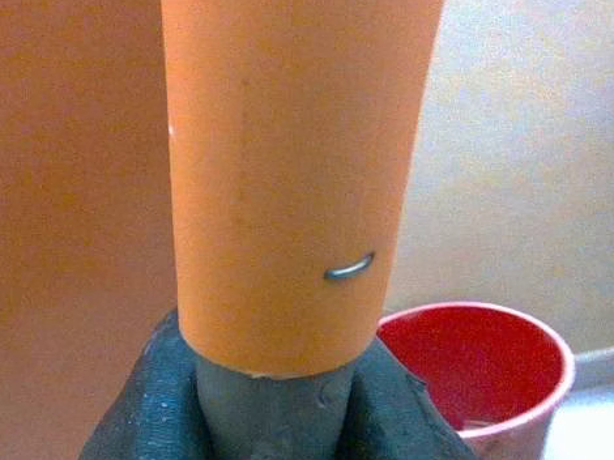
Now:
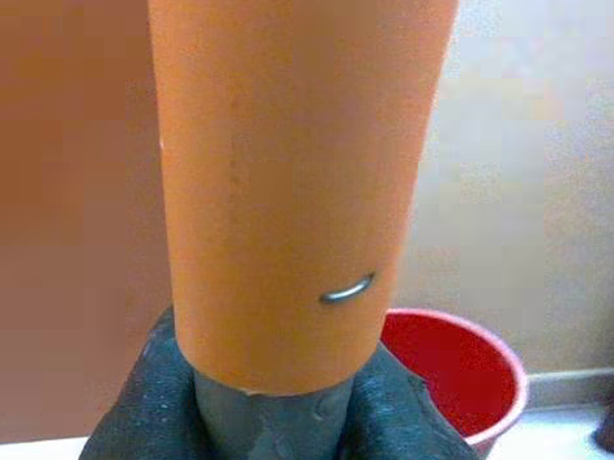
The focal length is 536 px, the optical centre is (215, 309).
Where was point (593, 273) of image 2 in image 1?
out of view
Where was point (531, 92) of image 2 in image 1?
[521, 84]
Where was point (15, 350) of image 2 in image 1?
[76, 393]
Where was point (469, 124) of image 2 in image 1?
[468, 123]
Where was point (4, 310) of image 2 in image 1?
[63, 356]
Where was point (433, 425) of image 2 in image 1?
on the gripper
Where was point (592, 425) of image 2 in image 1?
out of view
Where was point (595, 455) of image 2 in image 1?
out of view
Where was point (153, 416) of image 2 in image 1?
on the gripper
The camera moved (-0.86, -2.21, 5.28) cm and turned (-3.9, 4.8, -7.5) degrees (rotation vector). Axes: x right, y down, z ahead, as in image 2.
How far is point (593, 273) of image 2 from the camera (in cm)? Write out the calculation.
Same point in image 1: out of view, so can't triangulate
Depth by eye ≈ 82.3 cm
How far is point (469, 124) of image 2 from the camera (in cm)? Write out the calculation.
Same point in image 1: (468, 123)
Lens distortion: small
With the camera's turn undone = (468, 123) rotated by (3.9, -4.8, 7.5) degrees = (444, 121)
Shift in x = 444 - 469 = -25 px
Pixels from centre = 444 - 215 = 229 px
Depth = (focal length · move right - pixels from centre · move ahead) / shift = (536 · (-0.86) - 229 · 5.28) / (-25) = (-460.96 - 1209.12) / (-25) = -1670.08 / (-25) = 66.8 cm
